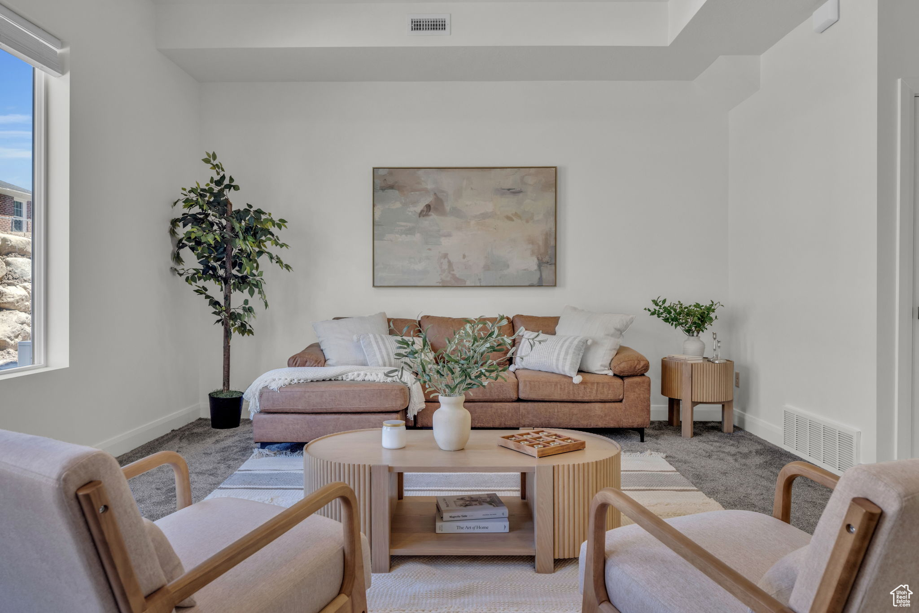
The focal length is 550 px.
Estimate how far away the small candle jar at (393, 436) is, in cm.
226.6
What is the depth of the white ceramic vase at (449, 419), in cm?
221.3
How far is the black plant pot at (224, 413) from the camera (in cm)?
425.4
